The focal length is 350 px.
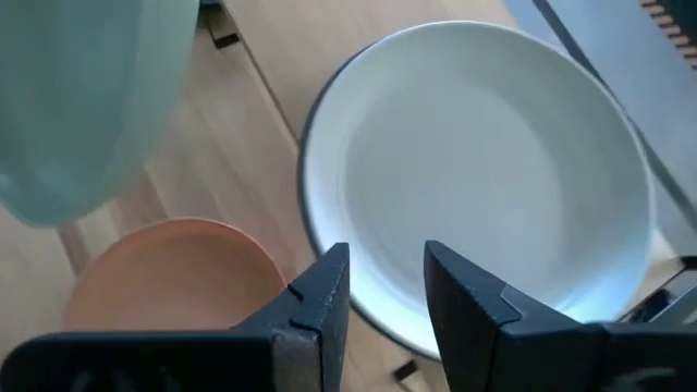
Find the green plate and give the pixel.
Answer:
[88,98]

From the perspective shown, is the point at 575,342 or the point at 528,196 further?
the point at 528,196

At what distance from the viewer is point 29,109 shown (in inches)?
6.15

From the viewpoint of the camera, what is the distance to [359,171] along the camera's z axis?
7.77 inches

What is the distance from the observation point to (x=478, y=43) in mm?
216

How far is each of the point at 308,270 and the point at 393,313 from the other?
0.093 m

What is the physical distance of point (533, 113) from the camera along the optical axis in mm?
225

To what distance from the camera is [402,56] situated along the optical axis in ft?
0.667

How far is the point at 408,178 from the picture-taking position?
208 mm

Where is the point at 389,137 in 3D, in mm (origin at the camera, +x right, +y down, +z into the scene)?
(20, -35, 209)

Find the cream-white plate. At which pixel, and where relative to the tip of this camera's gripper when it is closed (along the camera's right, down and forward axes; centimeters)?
(491, 186), offset (7.3, -2.5, 10.7)

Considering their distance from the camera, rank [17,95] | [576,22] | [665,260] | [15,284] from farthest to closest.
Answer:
1. [576,22]
2. [15,284]
3. [665,260]
4. [17,95]

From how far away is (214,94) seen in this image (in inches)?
14.67

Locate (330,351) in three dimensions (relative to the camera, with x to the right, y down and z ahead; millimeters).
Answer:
(-5, 30, 68)

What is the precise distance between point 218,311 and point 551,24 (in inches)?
76.51

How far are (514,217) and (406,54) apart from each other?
116mm

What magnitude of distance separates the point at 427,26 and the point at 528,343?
0.639ft

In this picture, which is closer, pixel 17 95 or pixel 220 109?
pixel 17 95

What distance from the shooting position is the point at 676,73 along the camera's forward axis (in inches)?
68.58
